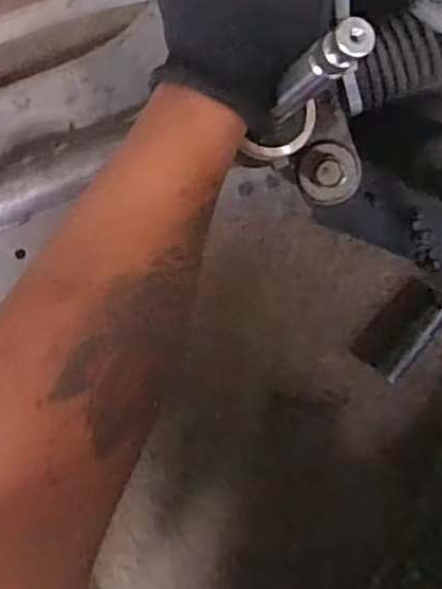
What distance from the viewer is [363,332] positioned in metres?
0.585

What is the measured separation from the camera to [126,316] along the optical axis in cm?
29.5

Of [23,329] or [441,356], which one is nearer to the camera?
[23,329]

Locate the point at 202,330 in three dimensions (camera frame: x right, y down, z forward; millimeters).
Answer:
(-15, 25, 577)

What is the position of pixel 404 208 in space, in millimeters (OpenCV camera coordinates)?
(128, -61, 495)

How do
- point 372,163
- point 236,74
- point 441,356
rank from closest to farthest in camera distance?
point 236,74, point 372,163, point 441,356

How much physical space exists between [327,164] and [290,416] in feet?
0.808

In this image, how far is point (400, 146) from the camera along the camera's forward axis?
482 mm

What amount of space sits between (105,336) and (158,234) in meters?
0.050

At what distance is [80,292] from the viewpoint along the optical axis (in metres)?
0.290

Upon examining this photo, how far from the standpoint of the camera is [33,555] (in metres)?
0.258

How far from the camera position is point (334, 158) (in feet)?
1.395

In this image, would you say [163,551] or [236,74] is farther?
[163,551]

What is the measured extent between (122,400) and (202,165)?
110 millimetres

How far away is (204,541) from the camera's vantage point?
61.9cm

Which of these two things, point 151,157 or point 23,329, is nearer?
point 23,329

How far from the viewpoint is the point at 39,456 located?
0.269 metres

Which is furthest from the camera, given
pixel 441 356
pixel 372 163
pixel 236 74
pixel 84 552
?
pixel 441 356

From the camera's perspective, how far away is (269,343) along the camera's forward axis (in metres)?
0.584

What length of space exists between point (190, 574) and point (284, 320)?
0.219 m

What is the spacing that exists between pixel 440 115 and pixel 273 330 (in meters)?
0.213

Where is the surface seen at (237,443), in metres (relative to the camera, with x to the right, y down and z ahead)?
(0.013, 0.115, 0.601)

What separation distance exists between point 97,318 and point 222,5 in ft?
0.547
